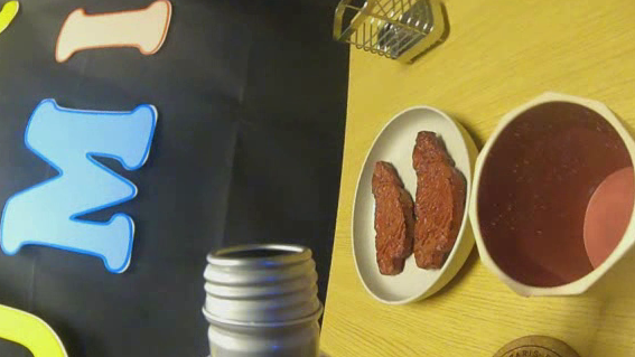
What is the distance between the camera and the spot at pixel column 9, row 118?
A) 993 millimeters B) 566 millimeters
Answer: B)
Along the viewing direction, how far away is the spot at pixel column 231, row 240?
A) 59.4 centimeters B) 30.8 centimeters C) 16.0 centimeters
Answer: A)
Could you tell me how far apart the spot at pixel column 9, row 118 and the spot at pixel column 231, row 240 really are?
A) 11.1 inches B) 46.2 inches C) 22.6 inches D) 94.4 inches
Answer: C)
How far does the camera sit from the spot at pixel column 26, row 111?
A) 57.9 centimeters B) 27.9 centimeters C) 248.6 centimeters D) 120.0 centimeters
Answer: A)
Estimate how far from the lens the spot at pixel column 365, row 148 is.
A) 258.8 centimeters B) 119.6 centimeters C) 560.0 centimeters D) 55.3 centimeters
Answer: D)
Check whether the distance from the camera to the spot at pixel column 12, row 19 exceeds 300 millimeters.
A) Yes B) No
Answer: A)
